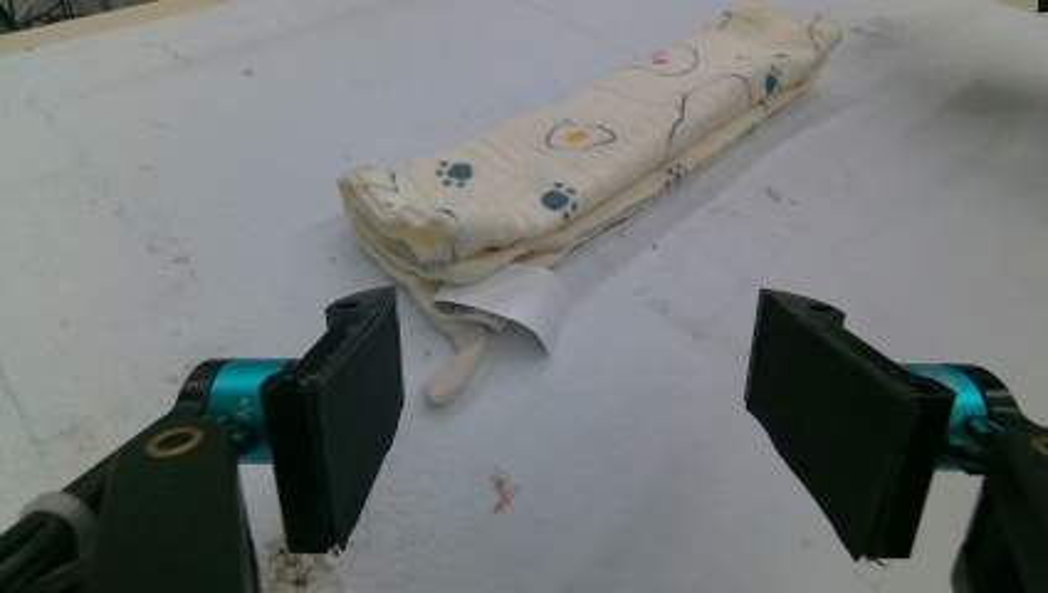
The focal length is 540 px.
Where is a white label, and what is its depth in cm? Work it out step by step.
Location: (525, 305)
Edge pixels: (492, 327), (516, 268)
Size in the image = sqrt((516 - 492)^2 + (327 - 268)^2) = 64 px
Actual size: about 2.4 cm
Distance from the camera = focal length * actual size / size in the image = 540 * 2.4 / 64 = 20.2 cm
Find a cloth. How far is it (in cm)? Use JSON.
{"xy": [582, 149], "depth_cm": 22.2}
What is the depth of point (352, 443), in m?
0.078
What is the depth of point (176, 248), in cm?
20.9
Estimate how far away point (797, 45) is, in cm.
29.7
